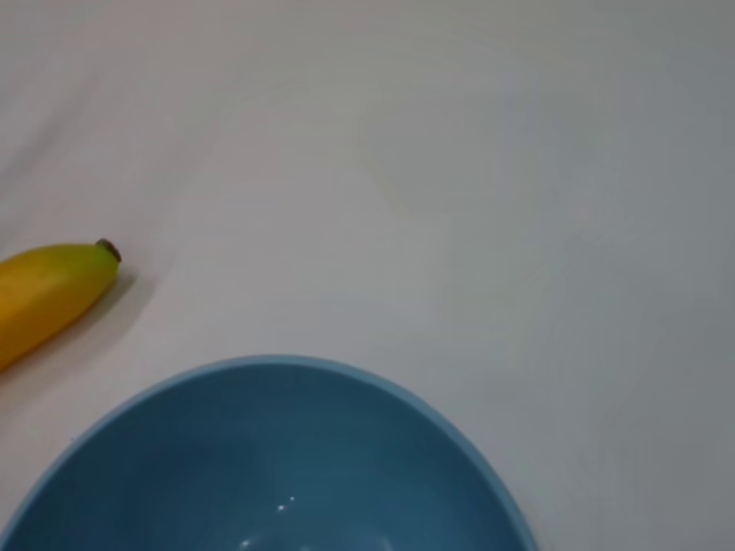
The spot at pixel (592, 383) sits 9 inches from the camera.
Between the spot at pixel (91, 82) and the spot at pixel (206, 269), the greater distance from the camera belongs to the spot at pixel (91, 82).
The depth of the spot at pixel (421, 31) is 13 inches.
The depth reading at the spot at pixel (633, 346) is 9 inches.
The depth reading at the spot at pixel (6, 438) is 11 inches.
